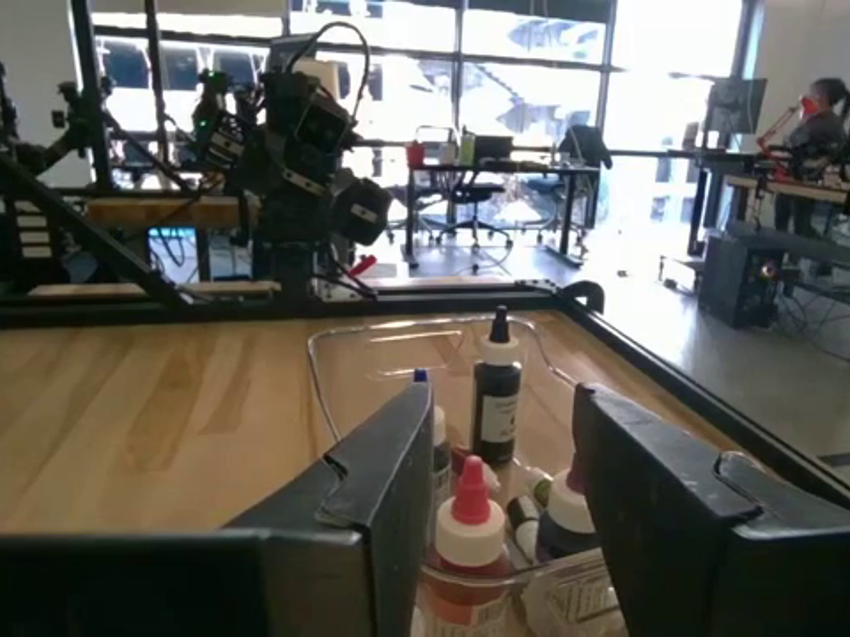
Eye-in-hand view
With view-space z negative in front of the camera, would the dark bottle at (496, 377) or the white cap at (567, 510) have a z of greater magnitude? Select the white cap at (567, 510) or the dark bottle at (496, 377).
(A) the white cap
(B) the dark bottle
B
Counting pixel rows from the top of the image, which of the dark bottle at (496, 377) or the white cap at (567, 510) has the higher row index?
(A) the dark bottle
(B) the white cap
B
Using the usual image convention with the origin at the top-left corner, which has a greater row index: the dark bottle at (496, 377) or the white cap at (567, 510)?
(A) the dark bottle
(B) the white cap
B
